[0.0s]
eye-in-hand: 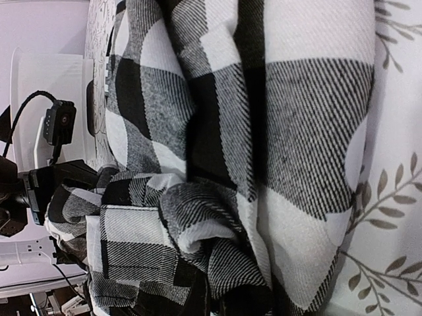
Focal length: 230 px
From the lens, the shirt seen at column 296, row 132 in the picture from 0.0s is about 50 mm away.
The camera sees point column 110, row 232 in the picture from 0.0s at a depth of 102 mm.
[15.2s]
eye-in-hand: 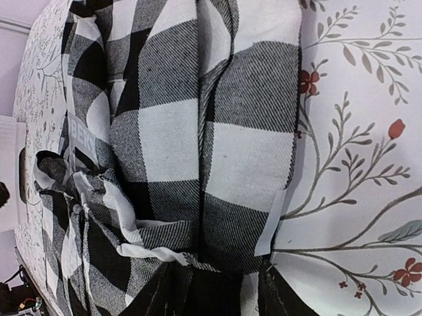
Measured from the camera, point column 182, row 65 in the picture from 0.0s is 79 mm away.
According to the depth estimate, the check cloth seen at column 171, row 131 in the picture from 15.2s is 106 mm from the camera.
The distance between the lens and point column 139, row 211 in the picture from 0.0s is 104 mm.
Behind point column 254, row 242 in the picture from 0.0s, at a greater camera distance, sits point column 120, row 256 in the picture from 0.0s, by 36 mm.
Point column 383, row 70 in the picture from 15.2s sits 77 mm from the camera.
